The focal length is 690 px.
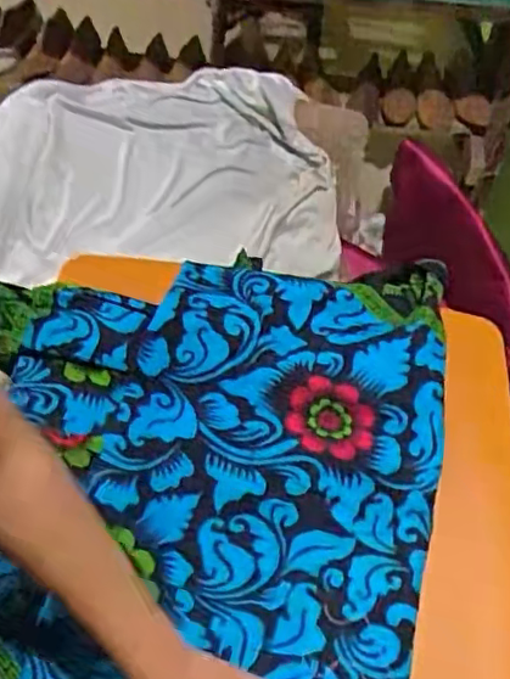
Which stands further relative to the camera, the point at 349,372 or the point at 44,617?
the point at 349,372

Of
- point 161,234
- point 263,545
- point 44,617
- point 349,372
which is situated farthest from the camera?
point 161,234

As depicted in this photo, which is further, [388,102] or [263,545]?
[388,102]

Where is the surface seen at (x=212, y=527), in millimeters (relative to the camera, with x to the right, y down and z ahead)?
(-37, 161, 587)

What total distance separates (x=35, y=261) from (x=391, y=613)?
629mm

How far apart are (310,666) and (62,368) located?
0.349 meters

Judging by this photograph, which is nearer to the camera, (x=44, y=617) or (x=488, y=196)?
(x=44, y=617)

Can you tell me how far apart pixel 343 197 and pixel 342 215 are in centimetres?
4.4

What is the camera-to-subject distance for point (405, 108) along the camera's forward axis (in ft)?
5.371

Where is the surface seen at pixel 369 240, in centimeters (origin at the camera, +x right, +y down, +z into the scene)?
(25.4, -21.9, 156.7)

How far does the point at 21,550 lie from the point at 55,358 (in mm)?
290

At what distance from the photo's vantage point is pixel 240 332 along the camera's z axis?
68.6 cm

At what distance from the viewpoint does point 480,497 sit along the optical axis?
71.4 cm

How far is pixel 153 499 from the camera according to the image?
23.14 inches

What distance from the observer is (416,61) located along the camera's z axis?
2159 millimetres

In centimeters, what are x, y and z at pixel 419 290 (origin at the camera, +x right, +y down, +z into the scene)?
(16.9, -5.0, 72.6)

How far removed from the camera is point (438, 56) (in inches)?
81.15

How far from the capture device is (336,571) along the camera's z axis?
575 mm

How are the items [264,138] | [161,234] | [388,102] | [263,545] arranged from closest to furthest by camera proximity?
[263,545]
[161,234]
[264,138]
[388,102]

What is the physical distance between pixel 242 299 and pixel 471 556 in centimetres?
35.3

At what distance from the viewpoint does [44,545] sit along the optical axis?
0.399m

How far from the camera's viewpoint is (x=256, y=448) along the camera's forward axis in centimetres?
61.9

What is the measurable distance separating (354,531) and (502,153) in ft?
4.345
